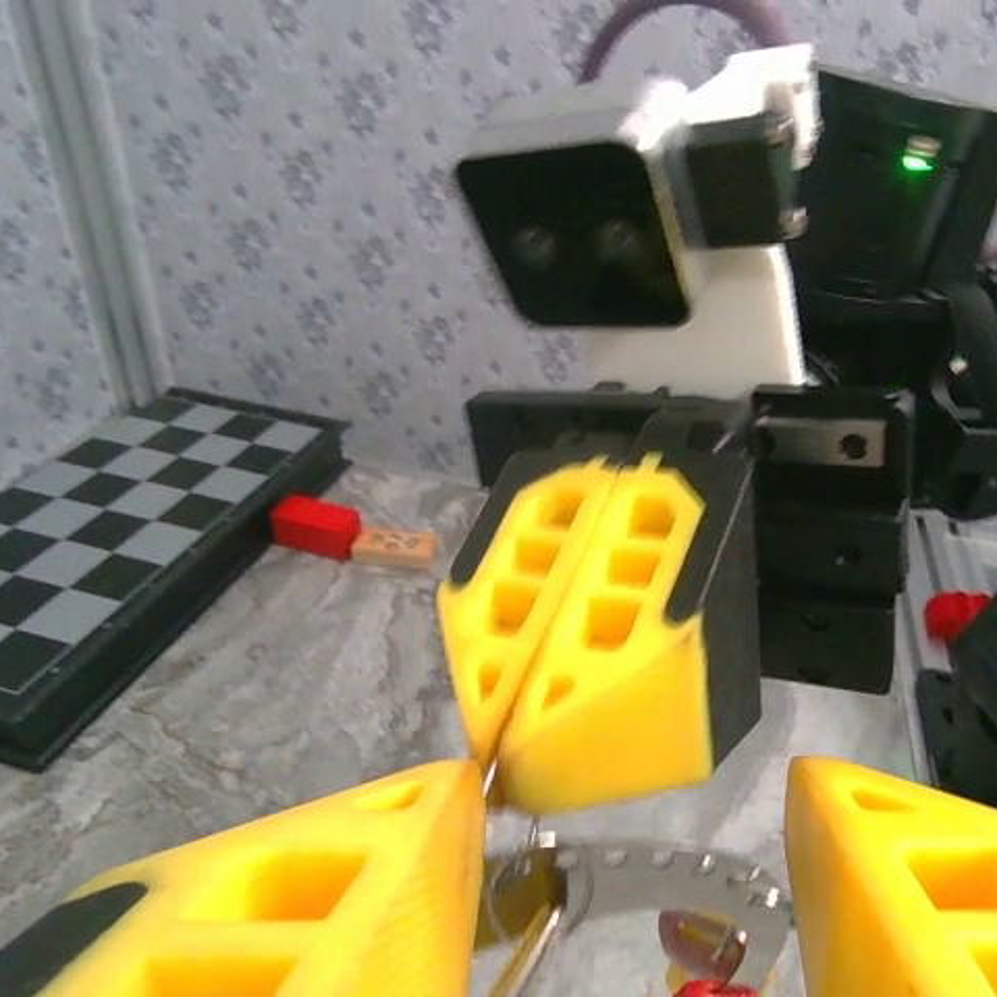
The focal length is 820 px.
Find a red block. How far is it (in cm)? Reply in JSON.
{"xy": [308, 524], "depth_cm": 61.7}
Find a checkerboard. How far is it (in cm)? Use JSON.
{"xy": [86, 561], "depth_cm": 53.9}
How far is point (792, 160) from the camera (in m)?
0.15
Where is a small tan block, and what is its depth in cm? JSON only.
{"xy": [391, 549], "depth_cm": 62.3}
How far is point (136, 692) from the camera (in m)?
0.51
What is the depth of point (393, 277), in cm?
72.7
